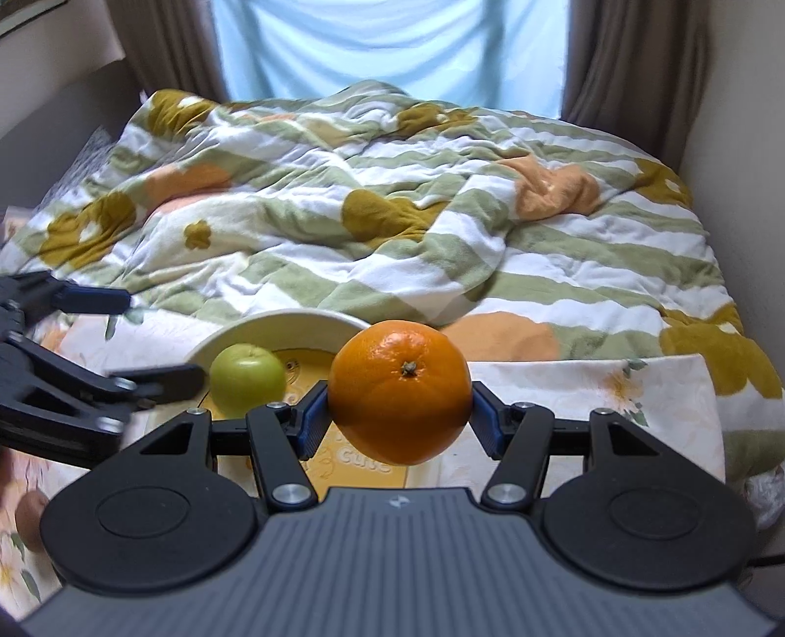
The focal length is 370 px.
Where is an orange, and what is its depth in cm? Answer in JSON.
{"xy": [399, 383], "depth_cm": 11.0}
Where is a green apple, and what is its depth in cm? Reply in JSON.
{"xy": [246, 375], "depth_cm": 18.9}
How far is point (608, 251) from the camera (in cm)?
57.2
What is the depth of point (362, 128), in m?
0.845
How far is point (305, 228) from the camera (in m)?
0.616
